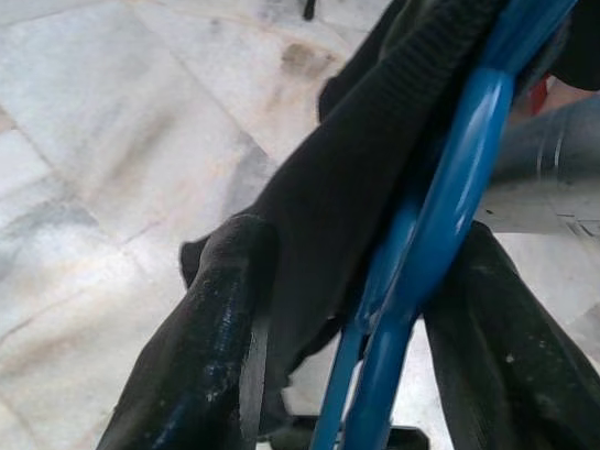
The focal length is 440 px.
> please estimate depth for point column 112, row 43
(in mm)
883
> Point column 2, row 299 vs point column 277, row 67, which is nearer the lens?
point column 2, row 299
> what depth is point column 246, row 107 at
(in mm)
880
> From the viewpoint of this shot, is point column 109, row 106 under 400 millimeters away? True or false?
False.
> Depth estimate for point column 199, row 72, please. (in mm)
888
